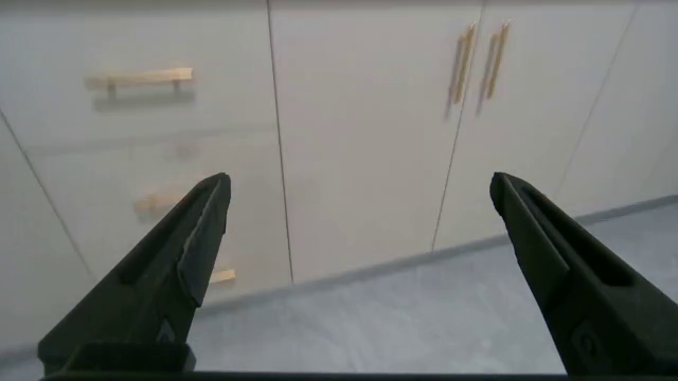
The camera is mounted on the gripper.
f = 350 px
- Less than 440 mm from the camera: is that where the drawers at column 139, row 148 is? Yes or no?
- no
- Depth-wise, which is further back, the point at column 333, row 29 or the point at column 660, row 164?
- the point at column 660, row 164
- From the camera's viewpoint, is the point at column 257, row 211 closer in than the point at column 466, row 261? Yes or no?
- yes
